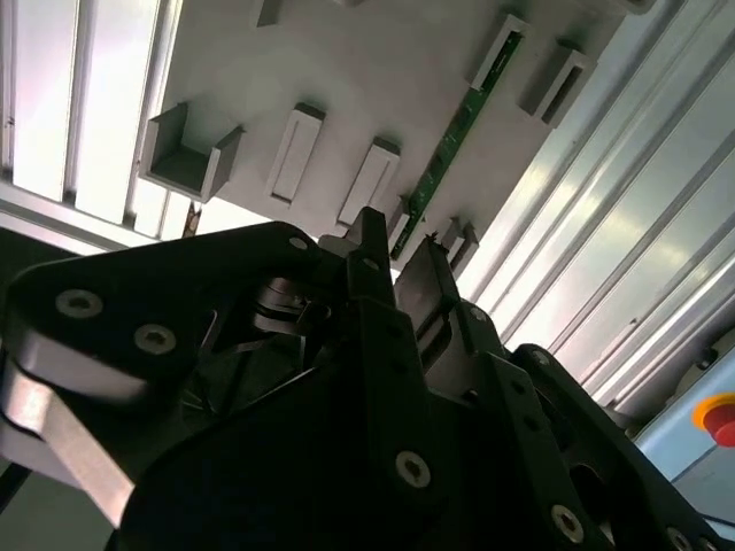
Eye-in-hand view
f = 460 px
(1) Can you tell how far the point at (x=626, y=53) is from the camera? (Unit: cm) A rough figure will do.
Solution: 24 centimetres.
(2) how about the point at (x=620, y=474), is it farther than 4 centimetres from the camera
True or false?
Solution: True.
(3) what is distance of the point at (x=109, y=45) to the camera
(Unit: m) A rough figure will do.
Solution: 0.25 metres.
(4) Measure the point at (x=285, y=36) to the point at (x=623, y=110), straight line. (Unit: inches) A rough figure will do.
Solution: 8 inches.
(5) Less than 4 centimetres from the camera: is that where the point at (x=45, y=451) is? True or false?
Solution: False.
